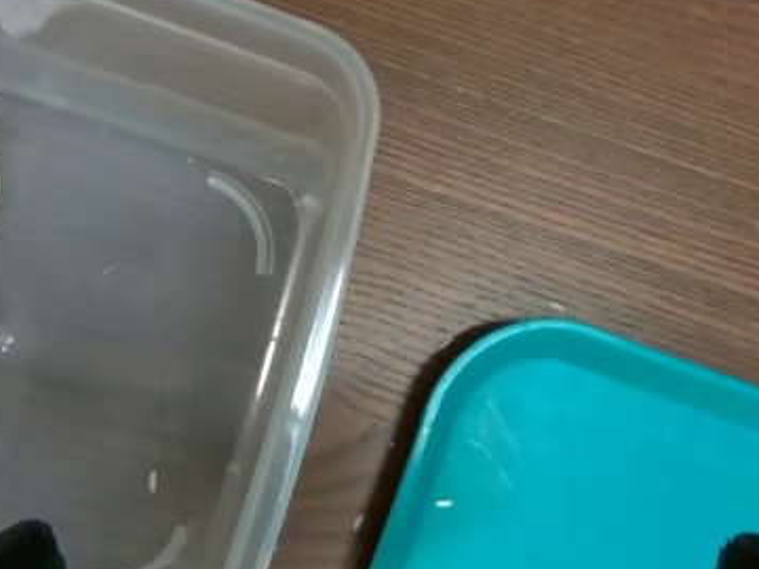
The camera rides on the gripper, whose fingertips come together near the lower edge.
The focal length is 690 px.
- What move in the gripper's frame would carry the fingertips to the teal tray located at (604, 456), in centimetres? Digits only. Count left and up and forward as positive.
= [-8.1, -9.0, 14.1]
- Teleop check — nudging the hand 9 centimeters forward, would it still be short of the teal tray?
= Yes.
